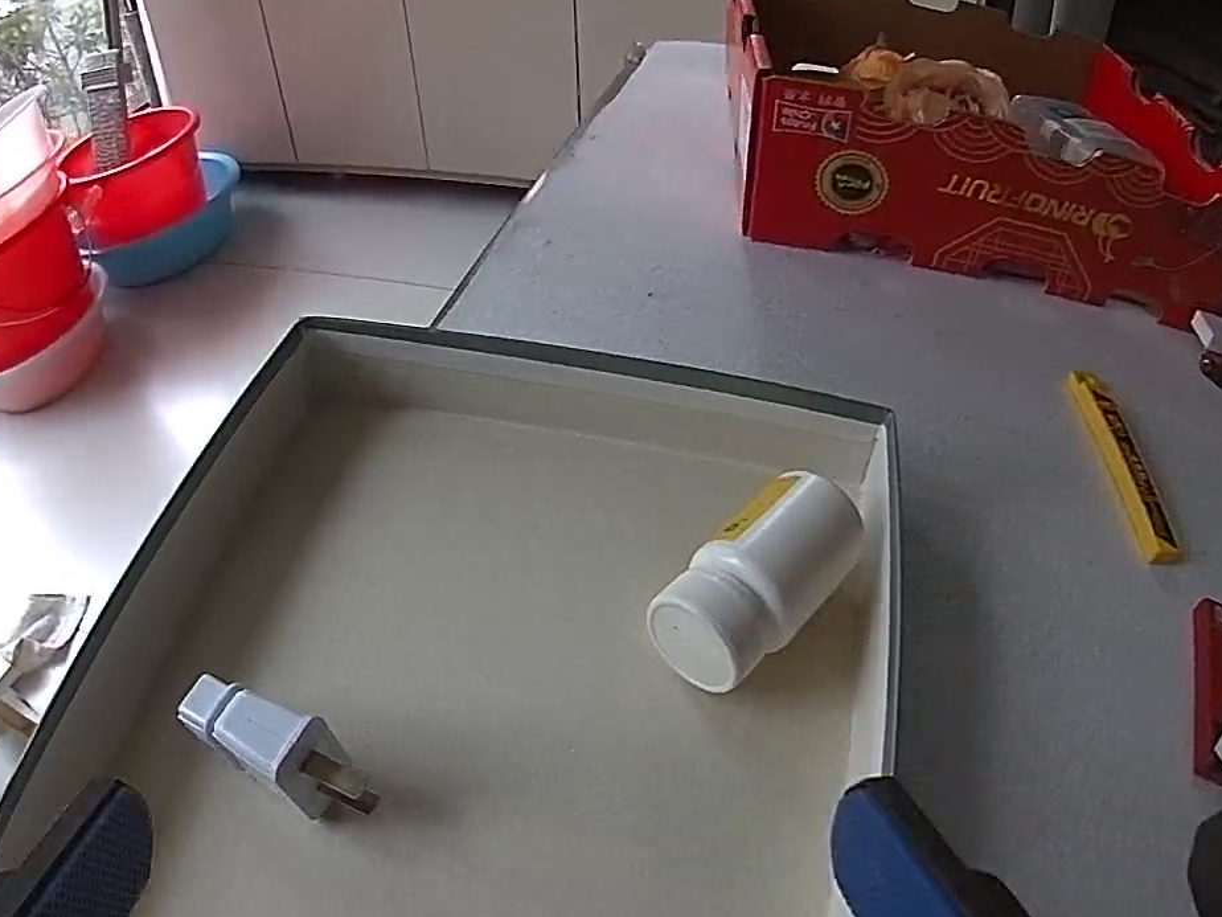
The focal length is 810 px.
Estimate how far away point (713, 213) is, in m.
0.370
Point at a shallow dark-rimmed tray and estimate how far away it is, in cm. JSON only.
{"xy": [591, 373], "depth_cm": 25.8}
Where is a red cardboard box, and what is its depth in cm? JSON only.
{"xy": [975, 188], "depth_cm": 29.5}
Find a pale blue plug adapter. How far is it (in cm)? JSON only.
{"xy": [274, 744], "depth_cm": 18.0}
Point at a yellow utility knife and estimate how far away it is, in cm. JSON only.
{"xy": [1123, 466], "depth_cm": 24.6}
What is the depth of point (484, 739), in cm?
21.2
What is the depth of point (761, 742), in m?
0.206
